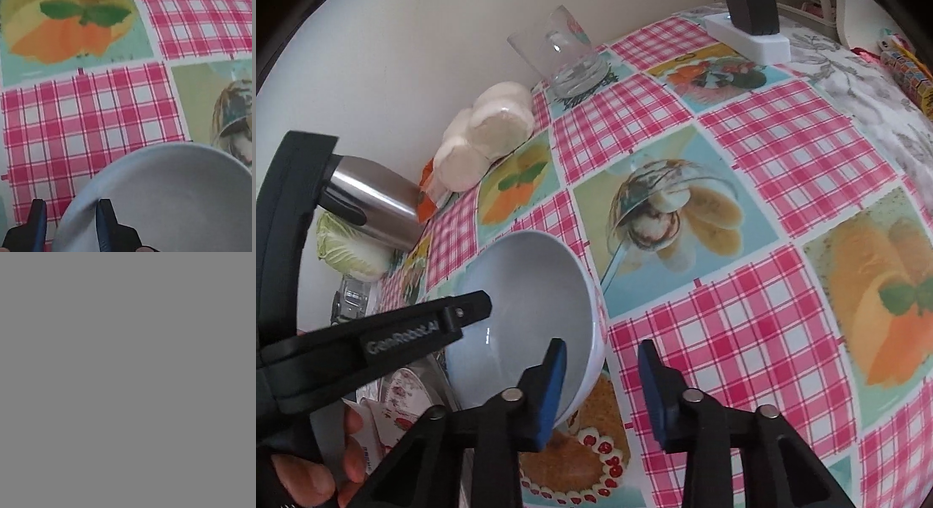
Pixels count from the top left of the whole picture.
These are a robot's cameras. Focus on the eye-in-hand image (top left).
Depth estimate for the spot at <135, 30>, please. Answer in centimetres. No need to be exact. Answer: About 18 centimetres
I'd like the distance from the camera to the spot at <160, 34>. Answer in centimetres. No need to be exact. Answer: About 18 centimetres
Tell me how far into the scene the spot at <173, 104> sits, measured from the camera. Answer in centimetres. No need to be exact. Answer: About 17 centimetres
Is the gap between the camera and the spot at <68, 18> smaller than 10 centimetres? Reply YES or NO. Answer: NO
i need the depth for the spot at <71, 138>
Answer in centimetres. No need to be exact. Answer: About 16 centimetres
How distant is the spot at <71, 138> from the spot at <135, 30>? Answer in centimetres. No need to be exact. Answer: About 10 centimetres
